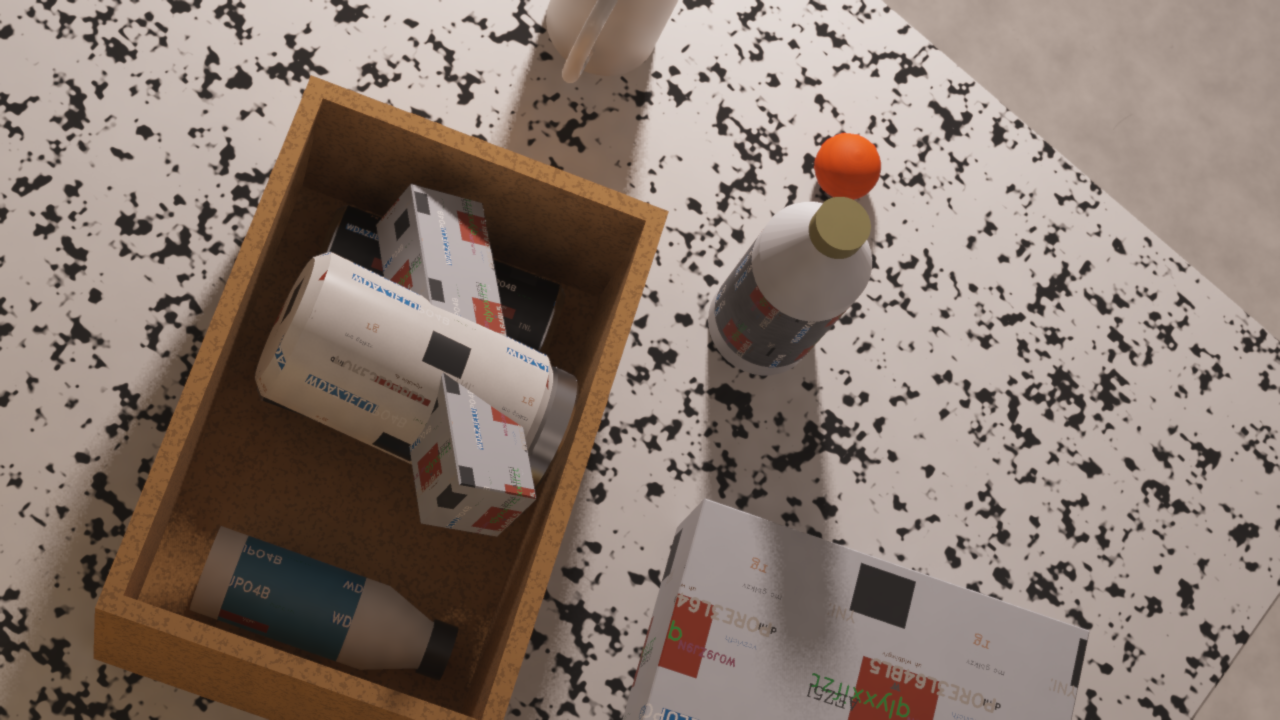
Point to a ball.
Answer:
(847, 166)

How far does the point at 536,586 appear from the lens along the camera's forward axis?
1.126 meters

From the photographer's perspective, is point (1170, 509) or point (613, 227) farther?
point (1170, 509)

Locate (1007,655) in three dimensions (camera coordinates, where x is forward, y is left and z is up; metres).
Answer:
(1.233, -0.198, -0.159)

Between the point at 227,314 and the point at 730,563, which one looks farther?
the point at 730,563

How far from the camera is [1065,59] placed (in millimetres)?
2419

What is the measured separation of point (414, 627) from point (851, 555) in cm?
23.8

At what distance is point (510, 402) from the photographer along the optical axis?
1.137 meters

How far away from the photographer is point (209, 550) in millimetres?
1213

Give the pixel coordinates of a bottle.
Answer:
[792, 285]

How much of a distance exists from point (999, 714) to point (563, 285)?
0.342 m

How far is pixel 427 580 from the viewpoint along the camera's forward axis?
123.4cm

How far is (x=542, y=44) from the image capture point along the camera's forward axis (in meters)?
1.358

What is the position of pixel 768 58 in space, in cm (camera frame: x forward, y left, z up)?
(139.1, -7.8, 18.4)

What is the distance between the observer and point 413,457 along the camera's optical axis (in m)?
1.134

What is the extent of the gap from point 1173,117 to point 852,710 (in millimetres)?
1379

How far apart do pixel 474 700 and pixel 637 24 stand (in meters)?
0.397

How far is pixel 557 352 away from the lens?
4.246ft

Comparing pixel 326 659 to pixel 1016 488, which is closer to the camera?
pixel 326 659
